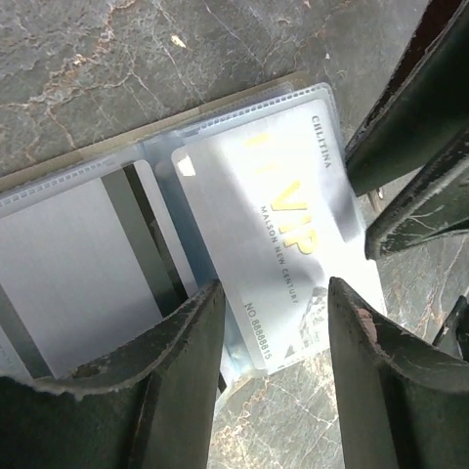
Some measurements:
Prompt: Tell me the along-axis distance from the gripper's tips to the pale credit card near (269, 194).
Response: 0.8 in

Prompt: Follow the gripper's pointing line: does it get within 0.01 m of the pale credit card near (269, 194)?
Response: No

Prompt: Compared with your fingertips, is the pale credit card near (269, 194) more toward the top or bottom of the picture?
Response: Top

